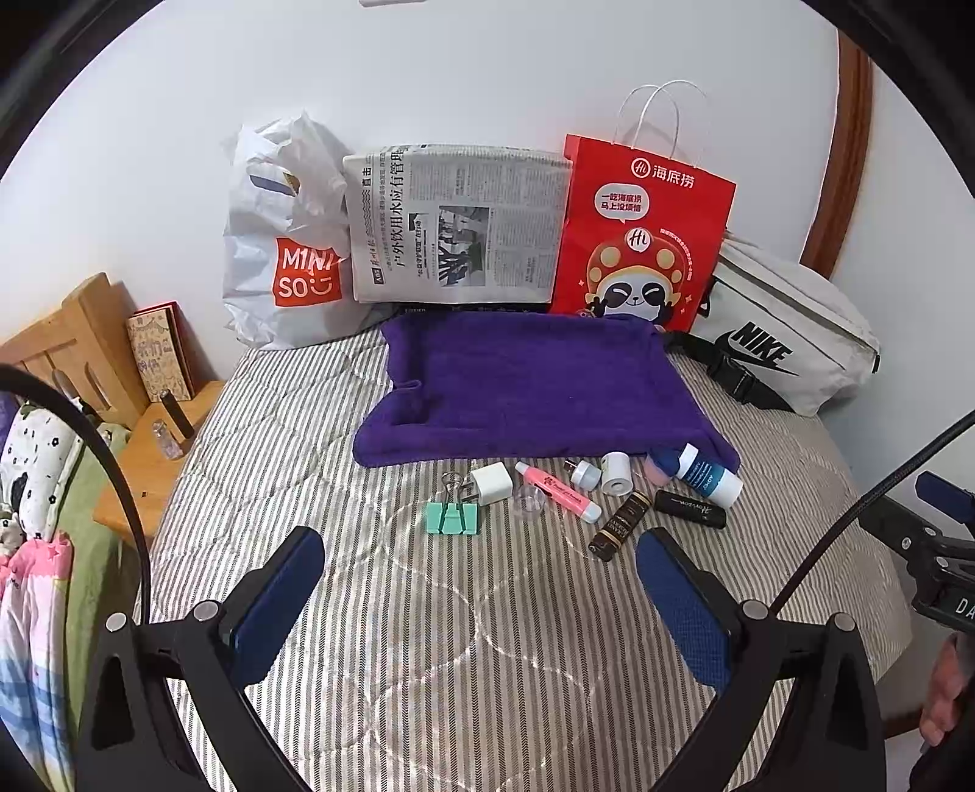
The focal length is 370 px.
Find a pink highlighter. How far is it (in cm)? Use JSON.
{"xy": [558, 491], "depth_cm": 32.0}
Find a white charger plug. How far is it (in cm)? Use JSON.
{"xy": [491, 483], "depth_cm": 30.9}
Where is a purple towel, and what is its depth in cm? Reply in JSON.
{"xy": [531, 390], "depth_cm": 41.9}
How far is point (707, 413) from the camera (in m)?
0.42
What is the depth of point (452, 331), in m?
0.47
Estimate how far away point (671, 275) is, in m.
0.44
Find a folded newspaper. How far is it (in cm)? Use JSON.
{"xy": [457, 226], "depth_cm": 41.1}
